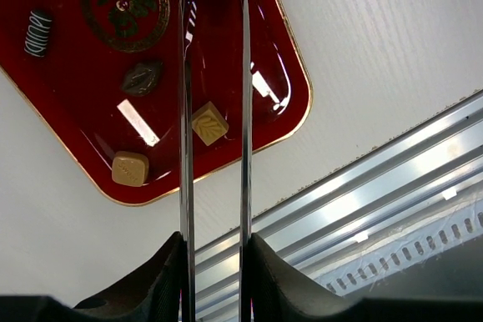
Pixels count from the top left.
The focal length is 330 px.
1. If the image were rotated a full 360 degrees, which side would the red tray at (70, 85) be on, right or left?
left
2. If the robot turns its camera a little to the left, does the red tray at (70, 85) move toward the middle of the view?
yes
